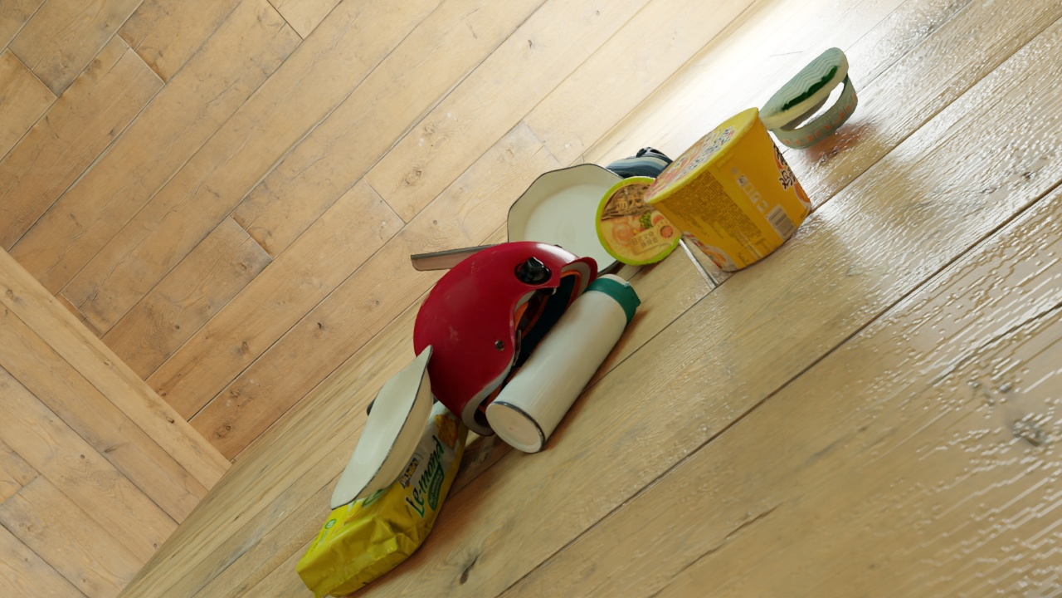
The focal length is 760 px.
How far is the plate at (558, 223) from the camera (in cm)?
114.7
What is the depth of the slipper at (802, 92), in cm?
88.3
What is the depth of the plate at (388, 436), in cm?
78.5
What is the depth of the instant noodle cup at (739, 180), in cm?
74.9
